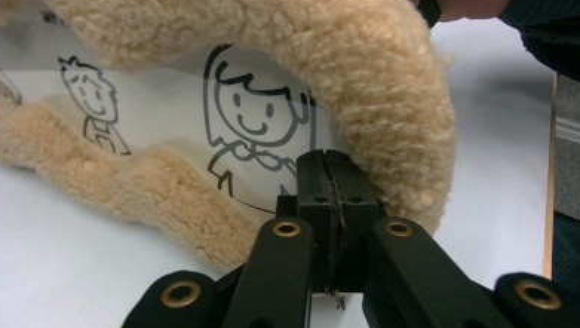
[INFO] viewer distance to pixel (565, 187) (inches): 38.3
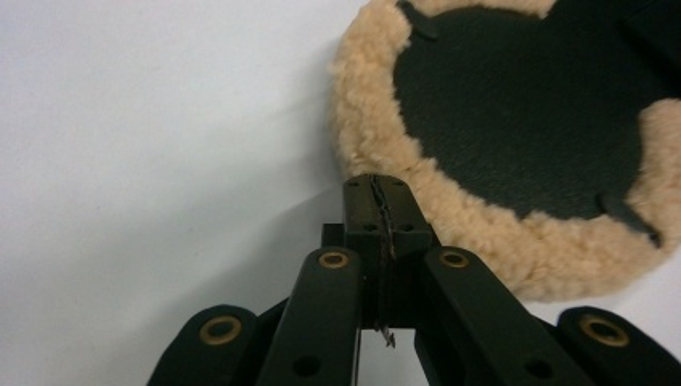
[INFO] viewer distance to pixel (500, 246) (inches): 4.2
